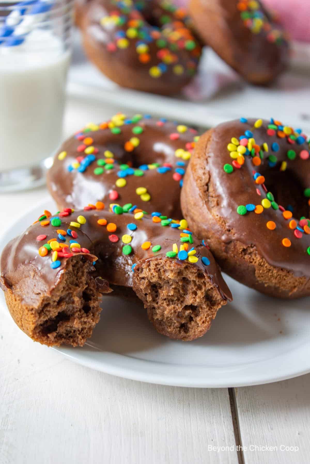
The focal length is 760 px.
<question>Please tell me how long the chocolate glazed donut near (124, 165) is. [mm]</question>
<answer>80mm</answer>
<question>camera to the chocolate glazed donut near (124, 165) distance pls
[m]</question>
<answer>0.425m</answer>
